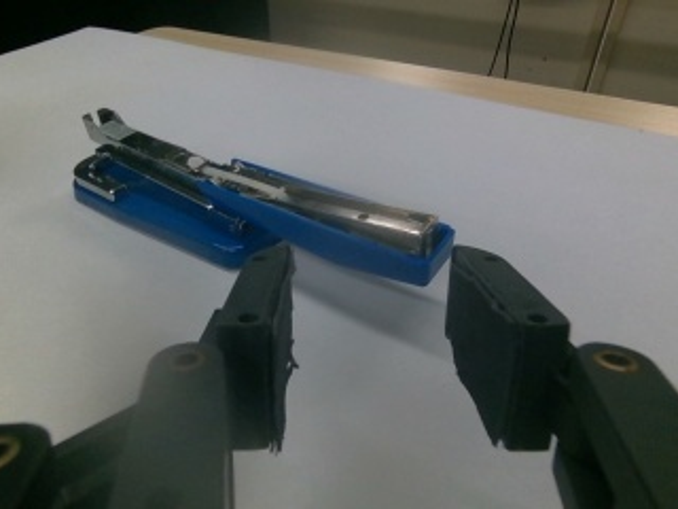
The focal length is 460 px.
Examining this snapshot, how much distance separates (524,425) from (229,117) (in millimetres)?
305

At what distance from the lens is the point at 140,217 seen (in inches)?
8.89

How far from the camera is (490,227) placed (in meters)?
0.220

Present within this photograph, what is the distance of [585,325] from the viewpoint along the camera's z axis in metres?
0.174

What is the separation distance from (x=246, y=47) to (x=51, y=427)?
478 mm

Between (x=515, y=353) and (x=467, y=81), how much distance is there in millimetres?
395

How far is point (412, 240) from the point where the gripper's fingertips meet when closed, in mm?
49

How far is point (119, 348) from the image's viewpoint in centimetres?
17.5

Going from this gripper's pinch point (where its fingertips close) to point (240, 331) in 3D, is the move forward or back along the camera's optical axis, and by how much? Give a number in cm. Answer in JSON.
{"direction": "back", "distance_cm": 4.0}

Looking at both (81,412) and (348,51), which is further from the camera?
(348,51)

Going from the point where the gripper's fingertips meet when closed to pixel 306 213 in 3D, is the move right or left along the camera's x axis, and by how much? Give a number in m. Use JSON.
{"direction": "left", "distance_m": 0.019}

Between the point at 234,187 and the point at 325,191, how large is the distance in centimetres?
4.1

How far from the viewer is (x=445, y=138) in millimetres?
290

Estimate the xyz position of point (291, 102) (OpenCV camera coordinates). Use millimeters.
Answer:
(-36, -114, 344)

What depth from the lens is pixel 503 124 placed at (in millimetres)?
301

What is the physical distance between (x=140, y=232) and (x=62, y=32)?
2.721 feet

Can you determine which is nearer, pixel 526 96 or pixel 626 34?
pixel 526 96

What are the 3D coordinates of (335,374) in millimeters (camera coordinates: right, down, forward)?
(-1, 42, 163)

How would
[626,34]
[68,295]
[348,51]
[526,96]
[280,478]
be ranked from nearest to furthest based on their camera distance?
[280,478], [68,295], [526,96], [626,34], [348,51]

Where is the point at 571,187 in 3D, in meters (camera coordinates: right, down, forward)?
(0.121, -0.035, 0.242)

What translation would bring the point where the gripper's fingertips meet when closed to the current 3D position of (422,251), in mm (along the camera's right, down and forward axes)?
(22, -7, 43)

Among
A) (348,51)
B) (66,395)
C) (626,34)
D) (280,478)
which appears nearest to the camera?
(280,478)

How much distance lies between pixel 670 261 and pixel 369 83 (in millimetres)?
246

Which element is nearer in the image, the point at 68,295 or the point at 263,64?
the point at 68,295

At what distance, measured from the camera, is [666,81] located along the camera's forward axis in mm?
1177

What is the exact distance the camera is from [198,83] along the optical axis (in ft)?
1.259

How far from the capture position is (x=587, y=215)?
0.733 ft
